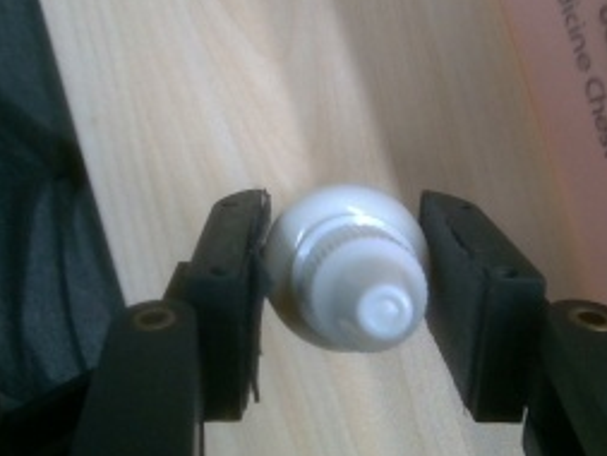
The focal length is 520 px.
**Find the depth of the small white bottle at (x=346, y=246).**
Looks like 79 mm.

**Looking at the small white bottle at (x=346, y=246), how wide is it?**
26 mm

